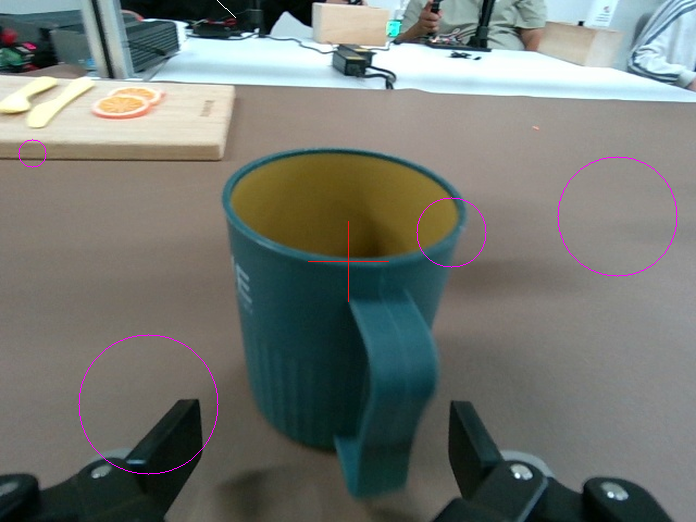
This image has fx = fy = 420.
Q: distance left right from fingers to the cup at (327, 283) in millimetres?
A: 4 mm right.
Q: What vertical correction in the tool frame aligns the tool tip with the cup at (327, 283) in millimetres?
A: 61 mm up.
